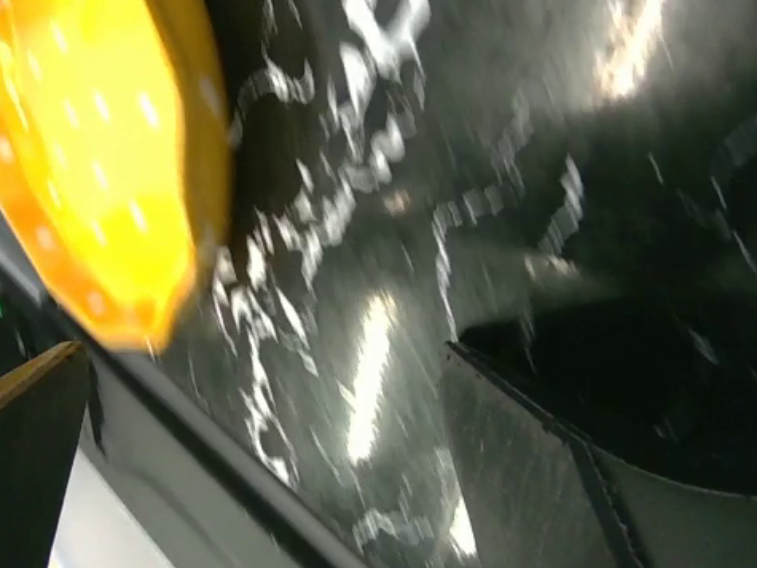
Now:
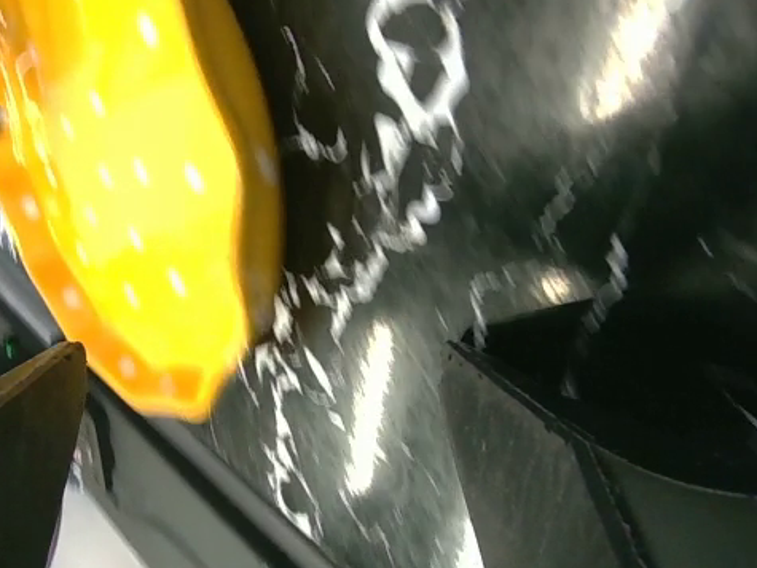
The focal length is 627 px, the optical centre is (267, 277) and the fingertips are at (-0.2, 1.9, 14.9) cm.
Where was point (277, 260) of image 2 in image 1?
[230, 192]
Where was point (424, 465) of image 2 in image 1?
[394, 407]
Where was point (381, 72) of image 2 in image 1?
[347, 4]
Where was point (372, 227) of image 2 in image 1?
[339, 163]
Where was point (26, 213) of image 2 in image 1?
[0, 154]
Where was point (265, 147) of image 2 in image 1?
[212, 80]
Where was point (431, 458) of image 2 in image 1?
[400, 400]
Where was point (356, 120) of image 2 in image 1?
[322, 51]
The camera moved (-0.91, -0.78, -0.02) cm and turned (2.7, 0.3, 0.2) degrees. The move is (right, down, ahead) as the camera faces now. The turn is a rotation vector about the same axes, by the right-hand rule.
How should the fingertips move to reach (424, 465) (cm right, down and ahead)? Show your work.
In image 1: (394, 407)
Lens distortion: small
With the camera's turn undone = (394, 407) rotated by (-2.7, -0.3, -0.2) degrees = (392, 438)
Disparity in x = 392 − 424 = -32 px
Pixels from centre = 392 − 267 = 125 px
Depth = (focal length × move right − pixels from centre × move ahead) ÷ disparity = (627 × (-0.91) − 125 × (-0.02)) ÷ (-32) = (-570.57 − (-2.5)) ÷ (-32) = -568.07 ÷ (-32) = 17.8 cm
Right of the camera = (x − centre x) × depth ÷ focal length = (424 − 267) × 17.8 ÷ 627 = 4.5 cm
Down from the camera = (y − centre y) × depth ÷ focal length = (465 − 277) × 17.8 ÷ 627 = 5.3 cm
From the fingertips = (right, down, depth) − fingertips = (4.5, 5.3, 17.8) − (-0.2, 1.9, 14.9) = (4.7, 3.4, 2.9) cm
Between the fingers? no
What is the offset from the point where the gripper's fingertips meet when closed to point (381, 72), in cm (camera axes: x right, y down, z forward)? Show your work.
In image 1: (347, 4)
Lens distortion: small
With the camera's turn undone = (347, 4) rotated by (-2.7, -0.3, -0.2) degrees = (341, 38)
Disparity in x = 341 − 381 = -40 px
Pixels from centre = 341 − 267 = 74 px
Depth = (focal length × move right − pixels from centre × move ahead) ÷ disparity = (627 × (-0.91) − 74 × (-0.02)) ÷ (-40) = (-570.57 − (-1.48)) ÷ (-40) = -569.09 ÷ (-40) = 14.2 cm
Right of the camera = (x − centre x) × depth ÷ focal length = (381 − 267) × 14.2 ÷ 627 = 2.6 cm
Down from the camera = (y − centre y) × depth ÷ focal length = (72 − 277) × 14.2 ÷ 627 = -4.6 cm
From the fingertips = (right, down, depth) − fingertips = (2.6, -4.6, 14.2) − (-0.2, 1.9, 14.9) = (2.8, -6.5, -0.7) cm
Between the fingers? no
